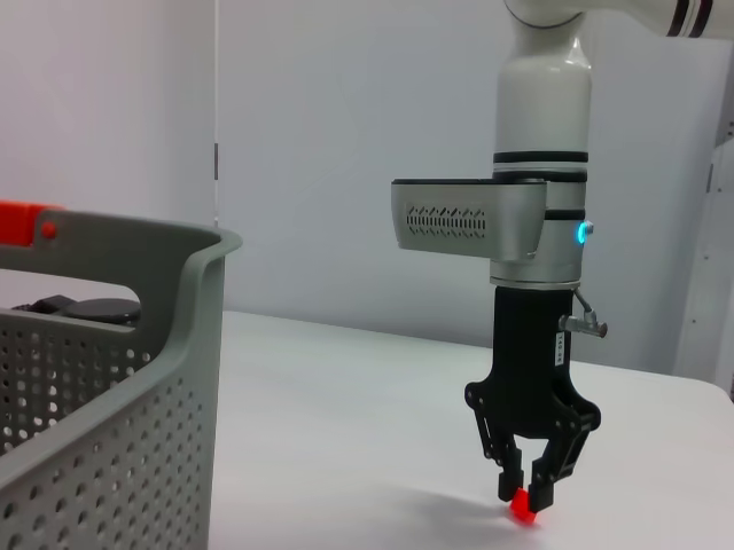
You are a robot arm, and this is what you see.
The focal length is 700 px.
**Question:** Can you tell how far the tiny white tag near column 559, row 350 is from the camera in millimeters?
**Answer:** about 398 mm

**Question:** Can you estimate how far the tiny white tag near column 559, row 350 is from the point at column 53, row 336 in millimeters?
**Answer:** about 286 mm

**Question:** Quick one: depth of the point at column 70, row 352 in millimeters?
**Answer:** about 393 mm

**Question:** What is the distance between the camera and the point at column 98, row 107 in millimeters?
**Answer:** about 624 mm

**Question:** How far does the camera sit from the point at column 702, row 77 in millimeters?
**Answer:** about 757 mm

